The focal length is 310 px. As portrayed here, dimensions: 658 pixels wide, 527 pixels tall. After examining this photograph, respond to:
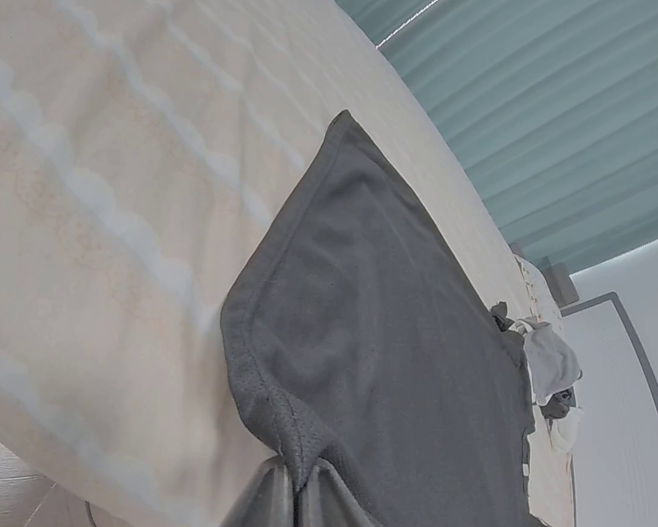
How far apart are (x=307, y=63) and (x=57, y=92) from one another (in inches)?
13.03

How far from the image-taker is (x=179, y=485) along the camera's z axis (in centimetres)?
9.3

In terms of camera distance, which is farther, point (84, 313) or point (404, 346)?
point (404, 346)

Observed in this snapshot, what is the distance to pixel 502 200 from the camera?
168.0 cm

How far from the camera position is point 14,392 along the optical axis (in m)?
0.069

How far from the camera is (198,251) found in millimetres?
138

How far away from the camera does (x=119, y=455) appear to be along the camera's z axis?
8.4 centimetres

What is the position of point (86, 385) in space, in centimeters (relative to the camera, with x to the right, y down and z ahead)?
(-8.4, 4.1, 8.4)

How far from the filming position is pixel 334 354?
17.0 centimetres

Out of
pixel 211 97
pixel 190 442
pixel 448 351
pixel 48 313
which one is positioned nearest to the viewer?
pixel 48 313

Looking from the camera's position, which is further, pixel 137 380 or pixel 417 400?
pixel 417 400

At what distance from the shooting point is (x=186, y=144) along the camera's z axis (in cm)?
16.0

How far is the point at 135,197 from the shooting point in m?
0.123

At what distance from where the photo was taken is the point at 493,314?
0.525 meters

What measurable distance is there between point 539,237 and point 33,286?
216.1 cm

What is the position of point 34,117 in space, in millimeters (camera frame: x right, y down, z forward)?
(-125, -69, 95)

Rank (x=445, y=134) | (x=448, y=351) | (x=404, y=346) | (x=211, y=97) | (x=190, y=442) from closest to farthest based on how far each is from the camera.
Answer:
1. (x=190, y=442)
2. (x=211, y=97)
3. (x=404, y=346)
4. (x=448, y=351)
5. (x=445, y=134)

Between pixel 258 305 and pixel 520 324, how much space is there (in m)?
0.826

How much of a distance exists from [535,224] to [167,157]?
203.5 centimetres

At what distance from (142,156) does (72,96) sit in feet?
0.161

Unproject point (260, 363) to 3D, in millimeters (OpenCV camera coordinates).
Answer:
(-30, 43, 128)

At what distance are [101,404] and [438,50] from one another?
176.4cm

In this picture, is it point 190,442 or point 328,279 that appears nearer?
point 190,442
